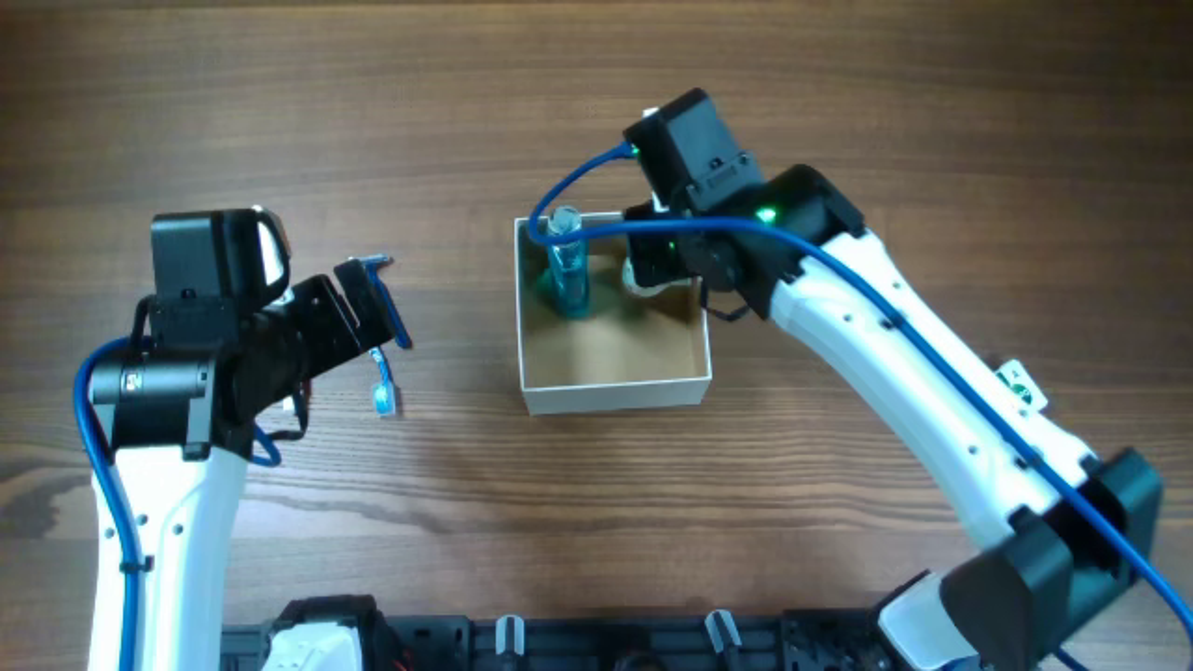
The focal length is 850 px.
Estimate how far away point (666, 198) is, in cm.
57.2
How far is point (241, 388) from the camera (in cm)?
46.1
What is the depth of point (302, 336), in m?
0.594
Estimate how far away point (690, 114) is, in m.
0.533
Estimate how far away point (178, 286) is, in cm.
49.2
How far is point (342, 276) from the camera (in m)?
0.640
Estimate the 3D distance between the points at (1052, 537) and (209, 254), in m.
0.468
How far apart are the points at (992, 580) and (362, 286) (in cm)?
46.0
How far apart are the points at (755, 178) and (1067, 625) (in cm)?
30.7
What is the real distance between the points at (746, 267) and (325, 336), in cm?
31.2
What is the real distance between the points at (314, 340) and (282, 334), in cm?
4.4
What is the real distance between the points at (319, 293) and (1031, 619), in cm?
48.8
